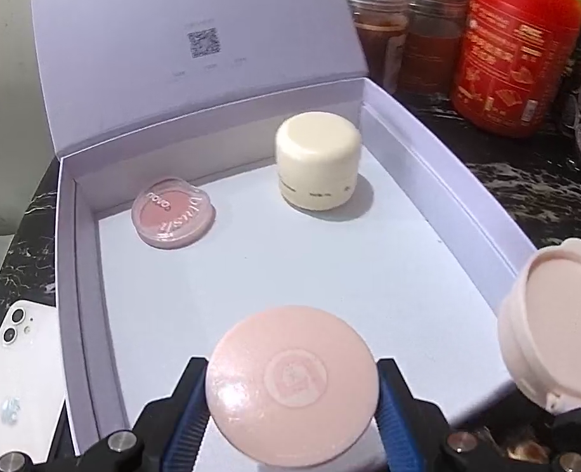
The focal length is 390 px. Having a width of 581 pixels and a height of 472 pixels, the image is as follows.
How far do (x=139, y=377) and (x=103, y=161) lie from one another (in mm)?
141

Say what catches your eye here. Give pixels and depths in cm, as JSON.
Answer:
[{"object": "open lilac gift box", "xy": [458, 185], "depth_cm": 21.3}, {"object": "white phone", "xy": [10, 387], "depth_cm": 17.1}, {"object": "cream jar", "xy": [317, 161], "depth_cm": 22.3}, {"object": "round pink jar", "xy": [292, 386], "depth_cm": 10.3}, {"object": "small pink blush pan", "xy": [173, 210], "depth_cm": 24.5}, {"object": "red canister", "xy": [515, 44], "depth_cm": 25.2}]

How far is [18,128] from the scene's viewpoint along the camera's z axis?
0.505 metres

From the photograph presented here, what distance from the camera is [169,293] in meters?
0.219

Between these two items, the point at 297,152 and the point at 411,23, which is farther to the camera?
the point at 411,23

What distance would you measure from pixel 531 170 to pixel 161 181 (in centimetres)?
30.8

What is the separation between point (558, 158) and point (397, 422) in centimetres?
35.0

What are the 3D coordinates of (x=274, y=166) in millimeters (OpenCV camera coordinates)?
(-12, -52, 286)

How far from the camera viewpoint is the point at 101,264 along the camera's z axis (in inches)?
9.12

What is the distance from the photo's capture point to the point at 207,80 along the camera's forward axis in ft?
0.779

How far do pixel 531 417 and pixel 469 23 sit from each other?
1.029ft

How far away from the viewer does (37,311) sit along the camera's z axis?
0.204m

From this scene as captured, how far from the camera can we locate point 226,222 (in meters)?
0.252

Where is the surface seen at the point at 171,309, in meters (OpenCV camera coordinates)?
(-0.068, 0.041, 0.212)

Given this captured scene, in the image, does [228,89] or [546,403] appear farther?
[228,89]

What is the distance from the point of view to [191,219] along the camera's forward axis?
242mm

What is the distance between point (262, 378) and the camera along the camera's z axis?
10.4 cm

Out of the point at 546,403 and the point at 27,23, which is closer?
the point at 546,403
